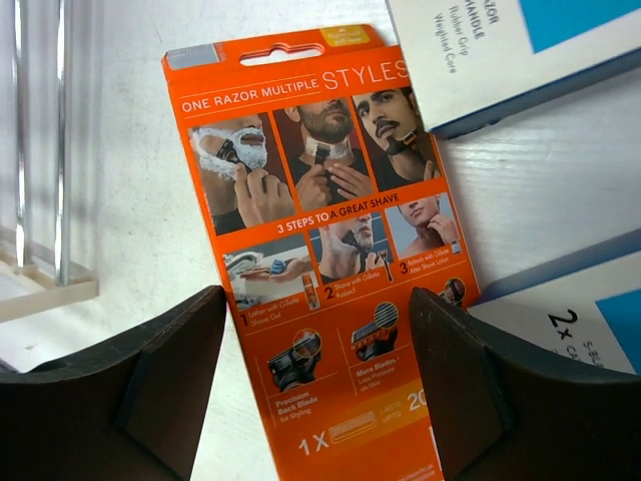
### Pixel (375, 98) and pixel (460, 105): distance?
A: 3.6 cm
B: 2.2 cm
A

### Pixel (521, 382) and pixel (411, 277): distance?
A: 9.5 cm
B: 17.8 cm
A

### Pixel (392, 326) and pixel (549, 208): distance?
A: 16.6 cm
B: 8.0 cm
B

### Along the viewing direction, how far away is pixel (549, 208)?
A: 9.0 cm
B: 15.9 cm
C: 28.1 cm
B

